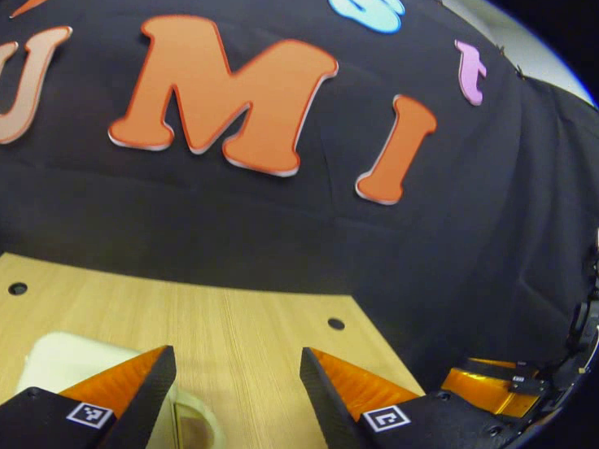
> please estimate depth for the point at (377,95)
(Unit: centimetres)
44.9 centimetres.
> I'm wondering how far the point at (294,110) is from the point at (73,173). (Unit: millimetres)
427 millimetres.
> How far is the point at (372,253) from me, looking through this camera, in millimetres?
663 millimetres.
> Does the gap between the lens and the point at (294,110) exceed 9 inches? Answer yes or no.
Yes.
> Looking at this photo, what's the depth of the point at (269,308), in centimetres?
60.7 centimetres.
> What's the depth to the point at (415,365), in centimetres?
91.7 centimetres.
